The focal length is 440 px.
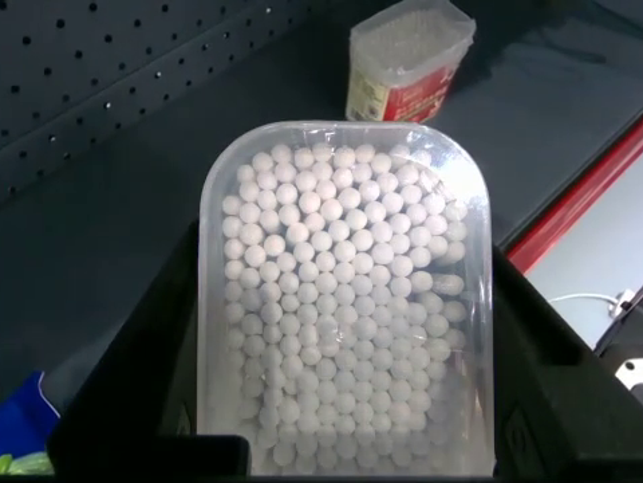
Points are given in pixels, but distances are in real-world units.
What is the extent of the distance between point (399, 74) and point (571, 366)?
0.275 meters

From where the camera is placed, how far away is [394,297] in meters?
0.105

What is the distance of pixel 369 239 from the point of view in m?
0.105

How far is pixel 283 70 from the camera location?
0.430 meters

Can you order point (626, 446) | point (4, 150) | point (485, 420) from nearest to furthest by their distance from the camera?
point (626, 446) → point (485, 420) → point (4, 150)

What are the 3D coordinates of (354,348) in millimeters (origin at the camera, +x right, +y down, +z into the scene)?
(7, 25, 103)

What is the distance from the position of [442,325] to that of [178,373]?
0.060 m

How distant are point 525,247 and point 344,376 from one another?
311mm

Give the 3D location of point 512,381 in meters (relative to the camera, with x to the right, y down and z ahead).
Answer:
(0.040, 0.030, 0.095)

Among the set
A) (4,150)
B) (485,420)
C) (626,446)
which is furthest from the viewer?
(4,150)

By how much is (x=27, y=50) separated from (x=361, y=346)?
0.324 m

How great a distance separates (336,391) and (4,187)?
364 mm

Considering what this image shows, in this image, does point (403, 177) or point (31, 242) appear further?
point (31, 242)

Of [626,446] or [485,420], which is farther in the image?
[485,420]

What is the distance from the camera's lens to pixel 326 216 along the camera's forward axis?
105mm

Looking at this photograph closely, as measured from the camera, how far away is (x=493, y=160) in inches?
15.54

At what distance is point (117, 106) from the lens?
36.7 cm

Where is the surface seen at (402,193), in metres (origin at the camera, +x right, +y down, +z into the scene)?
(0.019, -0.011, 0.108)

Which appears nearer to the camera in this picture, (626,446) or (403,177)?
(626,446)

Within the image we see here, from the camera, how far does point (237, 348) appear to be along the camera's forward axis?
0.326ft

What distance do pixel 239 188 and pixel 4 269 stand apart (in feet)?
1.042

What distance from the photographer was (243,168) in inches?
4.03

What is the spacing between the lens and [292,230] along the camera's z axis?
0.103 meters
